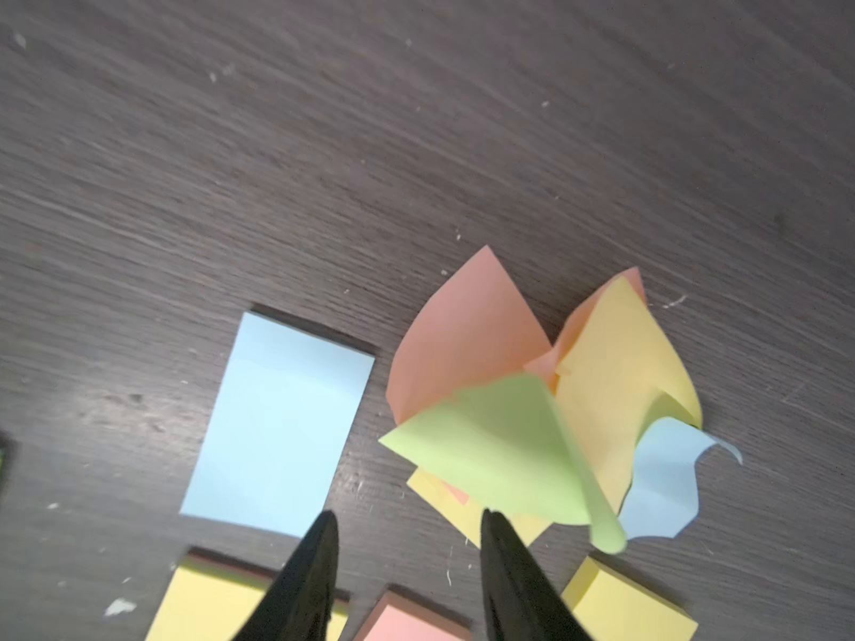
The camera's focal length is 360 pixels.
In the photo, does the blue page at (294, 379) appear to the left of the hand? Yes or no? Yes.
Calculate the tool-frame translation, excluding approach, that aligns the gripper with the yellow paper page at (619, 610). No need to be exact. Right by 10 centimetres, then down by 11 centimetres.
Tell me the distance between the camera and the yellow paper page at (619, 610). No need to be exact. 18 centimetres.
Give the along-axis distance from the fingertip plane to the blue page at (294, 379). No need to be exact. 5 centimetres.
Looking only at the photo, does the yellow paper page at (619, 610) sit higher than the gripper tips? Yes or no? No.
